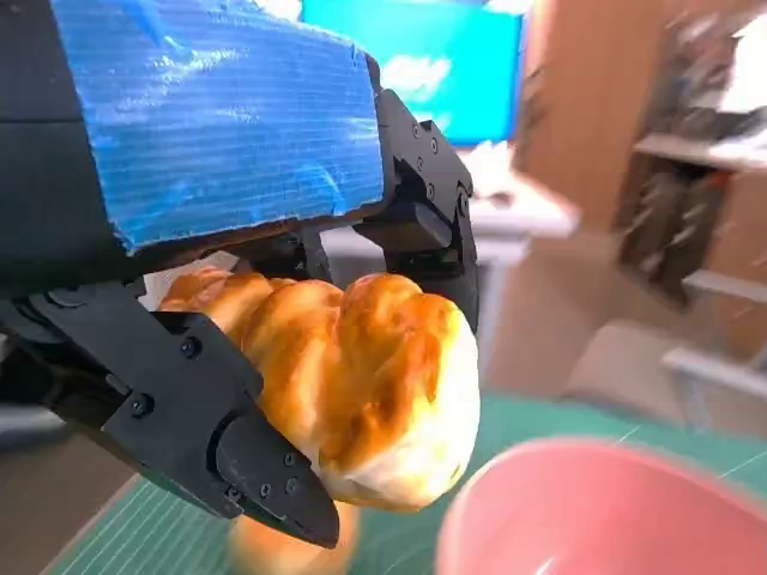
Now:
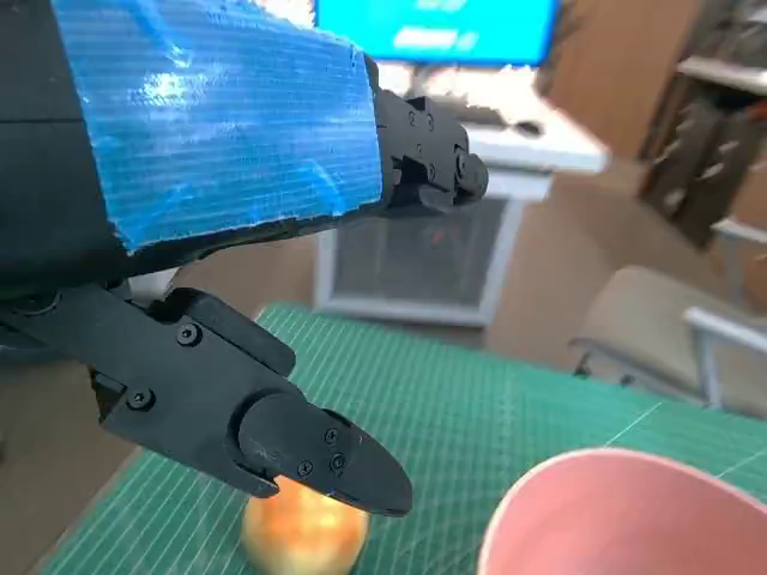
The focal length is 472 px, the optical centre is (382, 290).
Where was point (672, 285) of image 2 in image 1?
[652, 338]
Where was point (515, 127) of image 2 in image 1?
[489, 199]
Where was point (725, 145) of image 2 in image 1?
[688, 213]
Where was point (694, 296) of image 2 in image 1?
[675, 344]
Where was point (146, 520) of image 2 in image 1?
[133, 542]
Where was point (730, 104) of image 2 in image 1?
[688, 177]
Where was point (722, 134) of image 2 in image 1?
[683, 204]
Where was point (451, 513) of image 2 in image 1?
[433, 529]
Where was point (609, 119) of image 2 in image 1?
[581, 193]
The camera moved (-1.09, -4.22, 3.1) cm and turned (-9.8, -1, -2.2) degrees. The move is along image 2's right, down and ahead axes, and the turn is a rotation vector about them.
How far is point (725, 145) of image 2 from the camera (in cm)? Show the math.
Same point in image 1: (688, 213)
Lens distortion: small
Without the rotation = (688, 213) rotated by (9.8, 1, 2.2) degrees = (718, 138)
Shift in x = 718 - 725 = -7 px, too small to triangulate
Estimated depth ≈ 245.3 cm
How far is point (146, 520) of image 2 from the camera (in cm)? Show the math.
Same point in image 1: (133, 542)
Lens distortion: small
Without the rotation = (133, 542) rotated by (9.8, 1, 2.2) degrees = (153, 436)
Shift in y = 436 - 520 = -84 px
Pixels from centre = 436 - 290 = 146 px
Depth = (focal length × move down - pixels from centre × move ahead) / shift = (472 × (-4.22) - 146 × 3.1) / (-84) = (-1991.84 - 452.6) / (-84) = -2444.44 / (-84) = 29.1 cm
